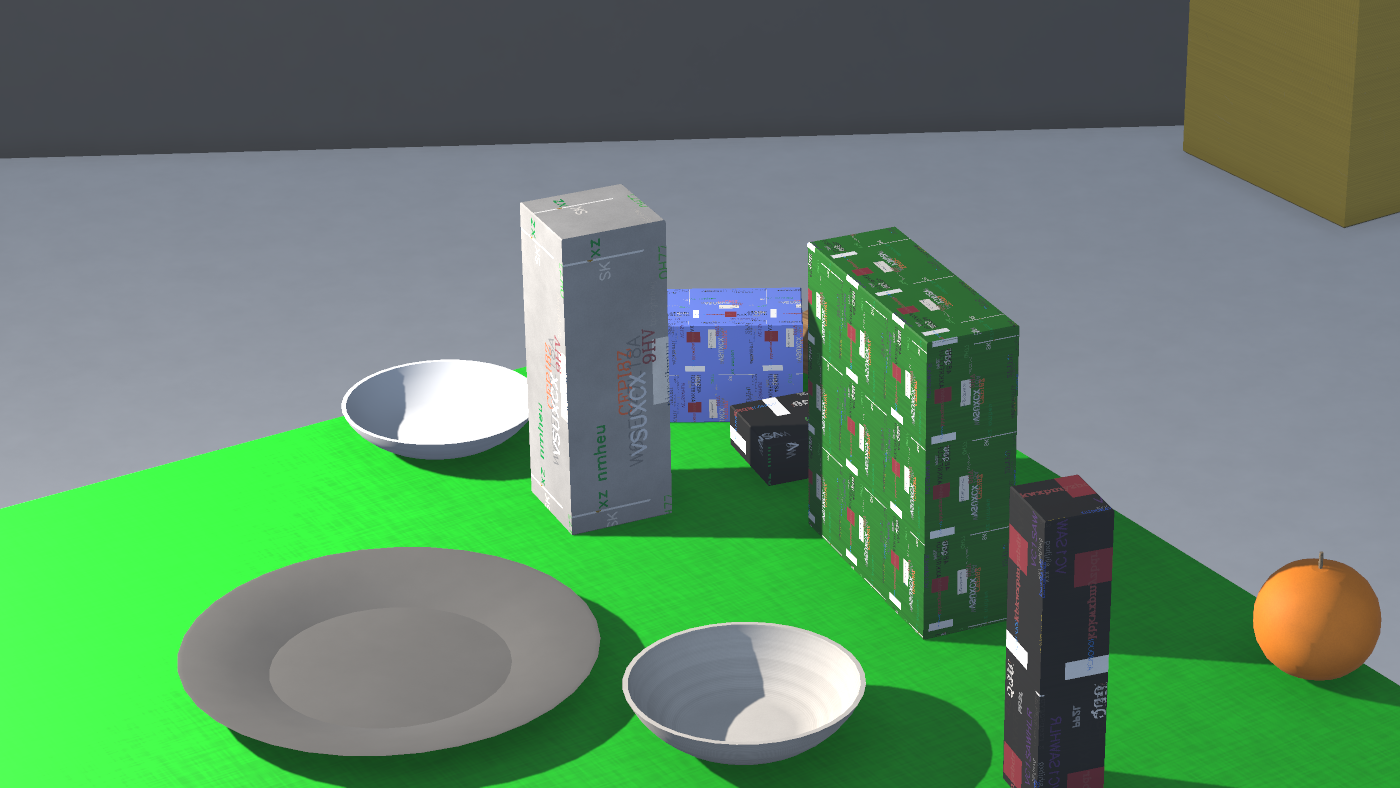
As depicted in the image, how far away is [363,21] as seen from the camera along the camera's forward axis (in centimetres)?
519.8

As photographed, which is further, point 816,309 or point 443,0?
point 443,0

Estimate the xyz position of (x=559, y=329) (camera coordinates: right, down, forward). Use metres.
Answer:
(-0.088, -0.040, 2.173)

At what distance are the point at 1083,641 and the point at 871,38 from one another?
3.43 meters

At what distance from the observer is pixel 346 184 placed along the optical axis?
5.15 metres

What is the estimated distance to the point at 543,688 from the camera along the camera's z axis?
2.03 m

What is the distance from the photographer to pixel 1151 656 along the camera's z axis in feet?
6.81

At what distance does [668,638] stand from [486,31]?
326.4 cm

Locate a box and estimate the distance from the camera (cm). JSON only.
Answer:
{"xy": [732, 349], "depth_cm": 234.9}

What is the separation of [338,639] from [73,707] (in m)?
0.16

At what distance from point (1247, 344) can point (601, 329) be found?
254.2cm

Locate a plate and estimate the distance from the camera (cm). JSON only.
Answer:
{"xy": [388, 651], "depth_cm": 208.8}

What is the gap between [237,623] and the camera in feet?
6.90

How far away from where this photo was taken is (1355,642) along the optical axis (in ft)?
6.61

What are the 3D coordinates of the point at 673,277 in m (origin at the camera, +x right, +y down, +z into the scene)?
(-0.037, -0.161, 4.824)

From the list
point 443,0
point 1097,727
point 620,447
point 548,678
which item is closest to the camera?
point 1097,727

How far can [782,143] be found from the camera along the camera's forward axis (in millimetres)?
5275

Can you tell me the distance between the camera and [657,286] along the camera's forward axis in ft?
7.16
